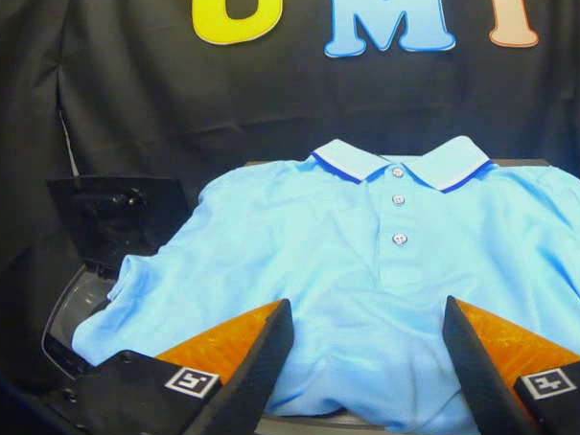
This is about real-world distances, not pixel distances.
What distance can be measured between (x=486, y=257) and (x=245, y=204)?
18.8 centimetres

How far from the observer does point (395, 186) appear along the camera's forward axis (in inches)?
9.84

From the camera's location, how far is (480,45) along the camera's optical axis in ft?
1.967

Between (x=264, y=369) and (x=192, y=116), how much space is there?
2.956ft

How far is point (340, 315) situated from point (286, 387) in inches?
1.98

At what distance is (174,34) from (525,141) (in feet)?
3.711

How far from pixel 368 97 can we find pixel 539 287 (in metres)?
0.773

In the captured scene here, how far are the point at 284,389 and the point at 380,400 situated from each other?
0.136ft

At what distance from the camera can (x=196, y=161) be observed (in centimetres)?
93.2

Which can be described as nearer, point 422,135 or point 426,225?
point 426,225

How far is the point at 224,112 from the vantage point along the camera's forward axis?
0.857 metres

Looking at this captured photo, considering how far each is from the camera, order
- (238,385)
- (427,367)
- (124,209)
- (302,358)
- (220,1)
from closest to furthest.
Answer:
1. (238,385)
2. (427,367)
3. (302,358)
4. (124,209)
5. (220,1)

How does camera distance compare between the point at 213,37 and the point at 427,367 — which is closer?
the point at 427,367

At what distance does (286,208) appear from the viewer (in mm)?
247

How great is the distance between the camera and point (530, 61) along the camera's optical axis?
57.3 centimetres

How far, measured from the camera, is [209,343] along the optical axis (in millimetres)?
113

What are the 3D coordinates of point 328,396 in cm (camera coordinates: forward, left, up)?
(10.9, -0.9, -8.5)

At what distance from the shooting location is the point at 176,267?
20.8cm

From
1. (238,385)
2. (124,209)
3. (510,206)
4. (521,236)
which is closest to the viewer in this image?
(238,385)

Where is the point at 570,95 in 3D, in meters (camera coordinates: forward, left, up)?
(0.557, -0.778, 0.393)

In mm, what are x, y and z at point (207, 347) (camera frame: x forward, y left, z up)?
(110, 35, -57)

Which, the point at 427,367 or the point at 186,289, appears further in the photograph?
the point at 186,289

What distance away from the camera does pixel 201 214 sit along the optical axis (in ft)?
0.884
